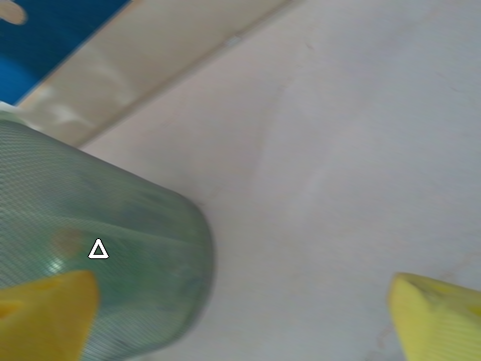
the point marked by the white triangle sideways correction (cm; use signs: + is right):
-11.6
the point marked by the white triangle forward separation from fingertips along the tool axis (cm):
11.6
